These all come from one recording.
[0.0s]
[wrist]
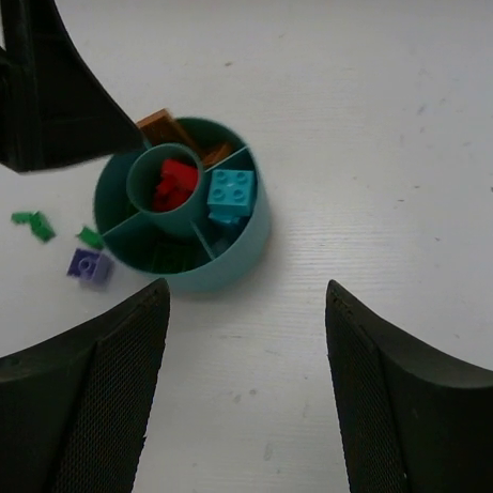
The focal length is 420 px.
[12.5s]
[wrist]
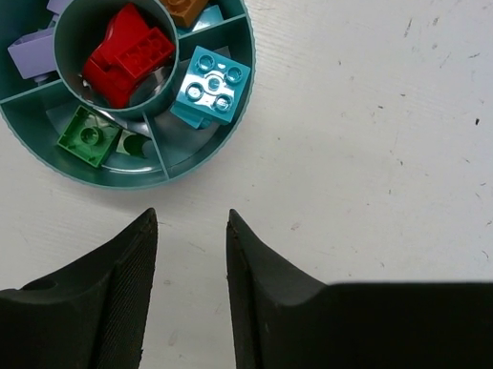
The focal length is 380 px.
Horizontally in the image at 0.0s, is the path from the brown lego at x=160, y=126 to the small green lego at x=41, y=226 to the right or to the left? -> left
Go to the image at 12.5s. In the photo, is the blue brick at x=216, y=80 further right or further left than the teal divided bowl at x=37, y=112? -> right
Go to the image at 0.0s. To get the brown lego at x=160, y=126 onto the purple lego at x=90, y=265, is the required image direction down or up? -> down
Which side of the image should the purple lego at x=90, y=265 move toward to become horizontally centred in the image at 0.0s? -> right
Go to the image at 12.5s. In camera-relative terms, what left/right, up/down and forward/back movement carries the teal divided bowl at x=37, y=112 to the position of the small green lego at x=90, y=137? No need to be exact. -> right: 0.03 metres, down: 0.02 metres, forward: 0.00 metres
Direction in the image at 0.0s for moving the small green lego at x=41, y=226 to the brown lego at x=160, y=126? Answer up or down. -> up
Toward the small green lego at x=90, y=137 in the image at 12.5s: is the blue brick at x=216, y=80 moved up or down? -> down
